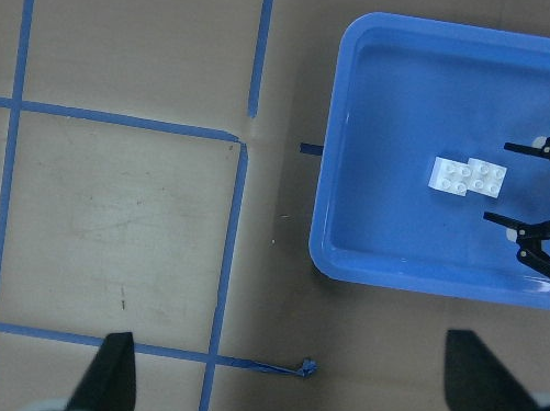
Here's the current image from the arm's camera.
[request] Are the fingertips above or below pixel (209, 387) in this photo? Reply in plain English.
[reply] In the photo, the fingertips are above pixel (209, 387).
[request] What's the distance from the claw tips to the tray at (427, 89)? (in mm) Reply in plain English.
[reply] 414 mm, roughly.
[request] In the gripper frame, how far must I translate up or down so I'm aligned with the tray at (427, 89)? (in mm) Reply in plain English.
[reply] You'd move 86 mm up.
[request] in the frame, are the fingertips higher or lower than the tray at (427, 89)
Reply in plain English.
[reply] In the frame, the fingertips appear lower than the tray at (427, 89).
